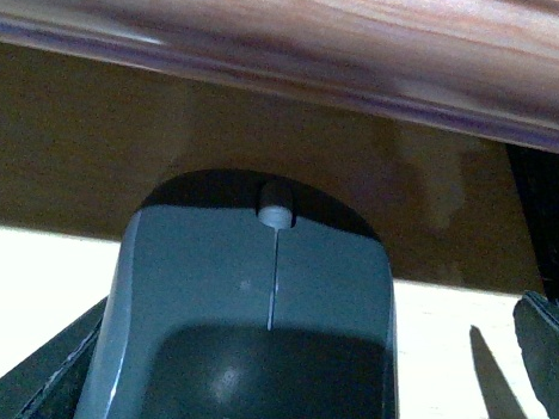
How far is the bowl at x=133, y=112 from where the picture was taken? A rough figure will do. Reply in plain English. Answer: I don't see the bowl anywhere in the frame.
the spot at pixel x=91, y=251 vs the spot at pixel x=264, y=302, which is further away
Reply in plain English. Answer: The spot at pixel x=91, y=251 is farther.
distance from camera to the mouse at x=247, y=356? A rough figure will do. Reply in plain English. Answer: 0.08 m.
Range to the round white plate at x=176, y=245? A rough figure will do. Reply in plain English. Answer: I can't find the round white plate in this picture.
